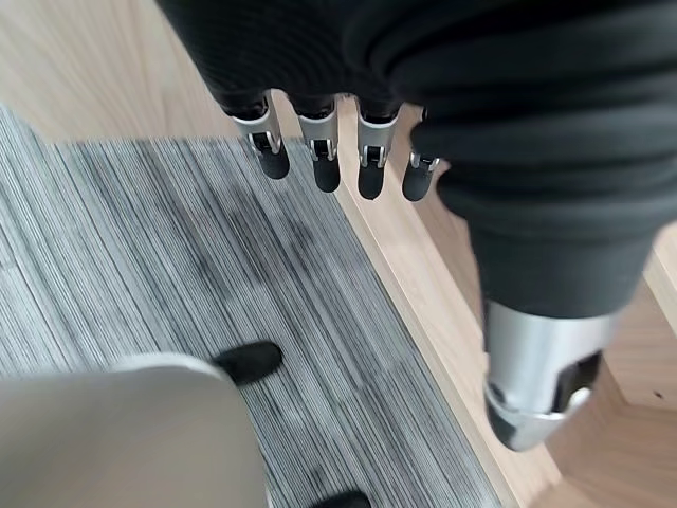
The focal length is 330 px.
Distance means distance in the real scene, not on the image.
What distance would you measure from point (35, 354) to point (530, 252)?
0.65m

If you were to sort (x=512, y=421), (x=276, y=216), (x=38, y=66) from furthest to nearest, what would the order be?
(x=276, y=216), (x=38, y=66), (x=512, y=421)

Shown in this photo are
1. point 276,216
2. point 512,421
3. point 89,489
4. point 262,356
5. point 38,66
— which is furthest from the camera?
point 276,216

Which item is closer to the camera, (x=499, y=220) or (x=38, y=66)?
(x=499, y=220)

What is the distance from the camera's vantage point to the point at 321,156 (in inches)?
6.31

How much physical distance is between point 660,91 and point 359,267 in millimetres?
605

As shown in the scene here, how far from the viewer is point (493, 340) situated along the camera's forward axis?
7.9 centimetres

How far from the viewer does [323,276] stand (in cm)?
62.4

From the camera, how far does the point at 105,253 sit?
20.76 inches

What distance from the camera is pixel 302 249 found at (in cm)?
62.2

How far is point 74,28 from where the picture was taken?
335mm

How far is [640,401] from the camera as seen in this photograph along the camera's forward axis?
0.67 meters

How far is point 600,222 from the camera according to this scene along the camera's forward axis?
0.05 metres

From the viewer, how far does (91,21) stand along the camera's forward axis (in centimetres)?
33.3

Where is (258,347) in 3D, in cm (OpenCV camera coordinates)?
(-14.3, 12.4, 54.9)

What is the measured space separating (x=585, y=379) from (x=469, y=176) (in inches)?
2.04

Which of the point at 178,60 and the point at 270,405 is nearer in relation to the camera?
the point at 178,60

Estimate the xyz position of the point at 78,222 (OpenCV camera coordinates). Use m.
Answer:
(-0.419, -0.079, 0.524)

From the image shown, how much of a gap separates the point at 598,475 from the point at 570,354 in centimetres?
73.8

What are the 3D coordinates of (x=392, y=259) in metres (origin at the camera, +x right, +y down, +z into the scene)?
(0.089, -0.024, 0.611)

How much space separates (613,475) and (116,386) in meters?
0.77

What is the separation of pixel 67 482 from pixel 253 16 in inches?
5.84

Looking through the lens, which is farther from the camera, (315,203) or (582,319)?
(315,203)
